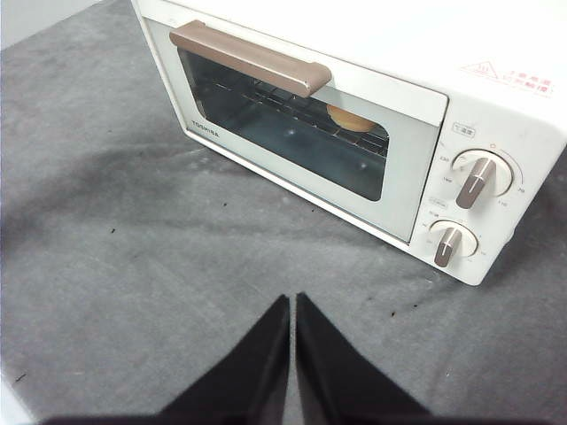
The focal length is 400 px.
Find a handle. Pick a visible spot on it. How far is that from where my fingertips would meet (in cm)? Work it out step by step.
Where the fingertips would meet: pixel (293, 307), depth ≈ 12.3 cm
Handle: pixel (251, 59), depth ≈ 28.5 cm
Ahead = object depth - fingertip depth = 28.5 - 12.3 = 16.2 cm
Right of the fingertips ≈ -2.9 cm
Down from the fingertips ≈ -13.8 cm
Distance = √(ahead² + right² + down²) = √(16.2² + (-2.9)² + (-13.8)²) = 21.5 cm
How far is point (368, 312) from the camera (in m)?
0.363
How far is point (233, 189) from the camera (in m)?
0.465
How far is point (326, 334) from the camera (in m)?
0.094
